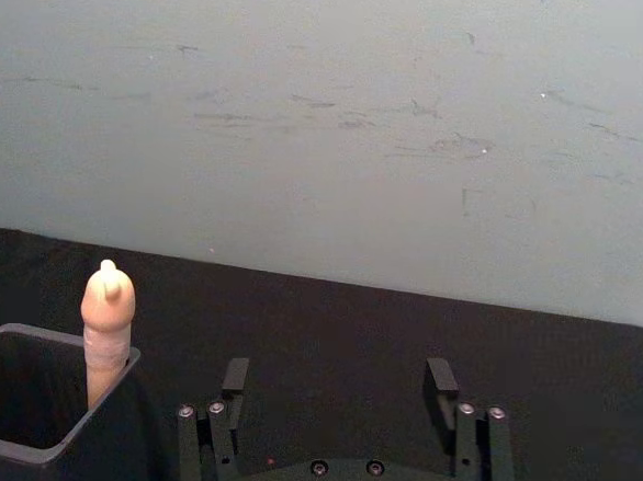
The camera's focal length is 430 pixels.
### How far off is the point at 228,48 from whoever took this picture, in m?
0.380

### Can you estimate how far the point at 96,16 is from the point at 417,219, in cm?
35.3

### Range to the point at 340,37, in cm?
36.0

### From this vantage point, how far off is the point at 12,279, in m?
0.416

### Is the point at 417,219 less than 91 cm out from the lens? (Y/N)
Y

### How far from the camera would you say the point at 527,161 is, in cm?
37.7

